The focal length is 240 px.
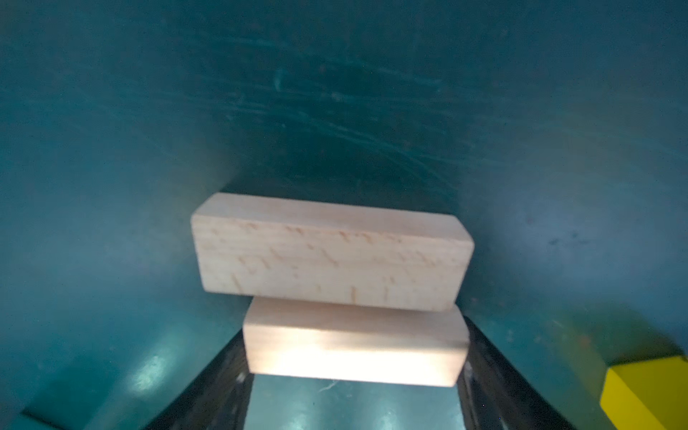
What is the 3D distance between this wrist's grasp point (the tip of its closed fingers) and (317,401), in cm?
5.1

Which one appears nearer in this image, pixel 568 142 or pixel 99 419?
pixel 568 142

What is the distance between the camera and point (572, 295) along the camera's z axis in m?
0.089

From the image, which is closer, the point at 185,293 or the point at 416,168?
the point at 416,168

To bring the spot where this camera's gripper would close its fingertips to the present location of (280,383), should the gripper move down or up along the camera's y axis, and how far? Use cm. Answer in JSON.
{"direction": "down", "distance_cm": 3.1}

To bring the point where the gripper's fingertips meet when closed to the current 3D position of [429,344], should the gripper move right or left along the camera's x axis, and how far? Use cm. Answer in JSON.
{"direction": "right", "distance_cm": 2.7}

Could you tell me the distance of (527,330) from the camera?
0.097m

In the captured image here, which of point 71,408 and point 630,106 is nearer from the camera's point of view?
point 630,106

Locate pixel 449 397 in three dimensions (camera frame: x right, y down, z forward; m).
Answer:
(0.049, 0.089, 0.115)

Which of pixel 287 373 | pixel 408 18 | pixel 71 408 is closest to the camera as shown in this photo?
pixel 408 18

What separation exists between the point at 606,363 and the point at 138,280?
0.194 metres

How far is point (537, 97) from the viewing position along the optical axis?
64 mm

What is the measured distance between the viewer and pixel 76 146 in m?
0.071

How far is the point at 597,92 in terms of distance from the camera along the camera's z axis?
0.063 m

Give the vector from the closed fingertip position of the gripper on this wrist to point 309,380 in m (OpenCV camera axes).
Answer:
(-0.016, 0.029, 0.018)

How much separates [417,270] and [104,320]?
12.6 cm

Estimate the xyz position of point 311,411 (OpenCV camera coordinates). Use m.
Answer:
(-0.017, 0.101, 0.122)

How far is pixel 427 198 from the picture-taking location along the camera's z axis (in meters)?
0.075

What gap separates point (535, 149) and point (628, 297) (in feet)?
0.238

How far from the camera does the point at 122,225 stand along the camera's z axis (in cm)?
8.1

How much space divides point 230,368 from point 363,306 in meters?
0.046

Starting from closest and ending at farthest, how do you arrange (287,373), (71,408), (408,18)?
1. (408,18)
2. (287,373)
3. (71,408)

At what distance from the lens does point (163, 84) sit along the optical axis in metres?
0.064

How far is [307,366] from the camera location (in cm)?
8.1

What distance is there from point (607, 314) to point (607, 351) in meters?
0.022

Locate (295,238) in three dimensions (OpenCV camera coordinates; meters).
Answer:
(-0.013, 0.010, 0.064)
